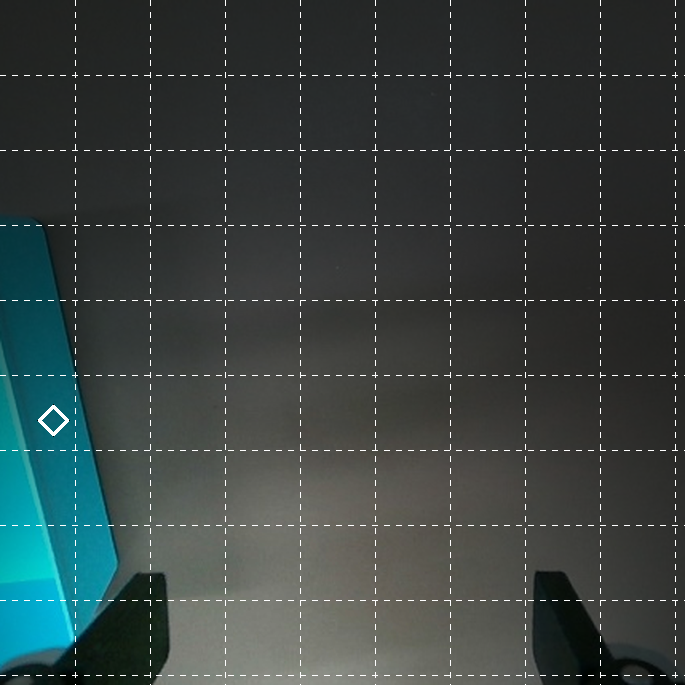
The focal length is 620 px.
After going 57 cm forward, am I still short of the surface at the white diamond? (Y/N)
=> N
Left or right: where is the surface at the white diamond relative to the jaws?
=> Left
